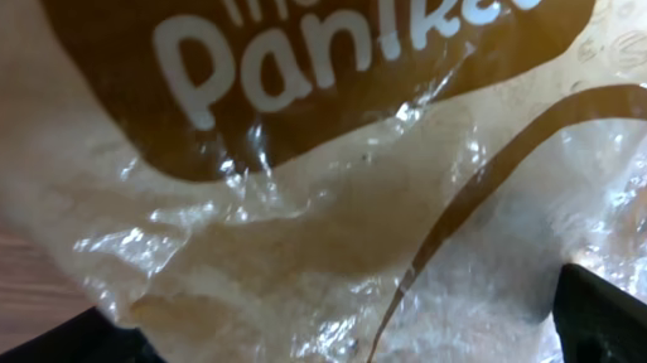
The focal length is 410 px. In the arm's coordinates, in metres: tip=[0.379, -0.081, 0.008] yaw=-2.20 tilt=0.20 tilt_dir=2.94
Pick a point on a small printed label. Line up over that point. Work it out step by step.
Small printed label: at (322, 15)
Going straight down, the gripper lands at: (374, 282)
Offset right in the picture ≈ -0.008 m
Offset up in the picture ≈ 0.059 m
Picture right, in the arm's axes = (cos(yaw), sin(yaw)) = (cos(-2.20), sin(-2.20)) = (-0.589, -0.808)
Picture up, in the arm's axes = (-sin(yaw), cos(yaw)) = (0.808, -0.589)
Move = offset right * picture right + offset up * picture up = -0.008 * (-0.589, -0.808) + 0.059 * (0.808, -0.589) = (0.052, -0.028) m
Target = tip + move = (0.379, -0.081) + (0.052, -0.028) = (0.431, -0.109) m
Distance to move = sqrt(0.052^2 + (-0.028)^2) = 0.059 m
Already lined up (within 0.02 m)? 0.059 >= 0.02, so no
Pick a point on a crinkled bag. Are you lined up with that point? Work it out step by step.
Crinkled bag: at (339, 112)
Going straight down, the gripper lands at: (374, 282)
Offset right in the picture ≈ -0.006 m
Offset up in the picture ≈ 0.040 m
Picture right, in the arm's axes = (cos(yaw), sin(yaw)) = (cos(-2.20), sin(-2.20)) = (-0.589, -0.808)
Picture up, in the arm's axes = (-sin(yaw), cos(yaw)) = (0.808, -0.589)
Move = offset right * picture right + offset up * picture up = -0.006 * (-0.589, -0.808) + 0.040 * (0.808, -0.589) = (0.036, -0.019) m
Target = tip + move = (0.379, -0.081) + (0.036, -0.019) = (0.415, -0.100) m
Distance to move = sqrt(0.036^2 + (-0.019)^2) = 0.041 m
Lined up (within 0.02 m)? 0.041 >= 0.02, so no
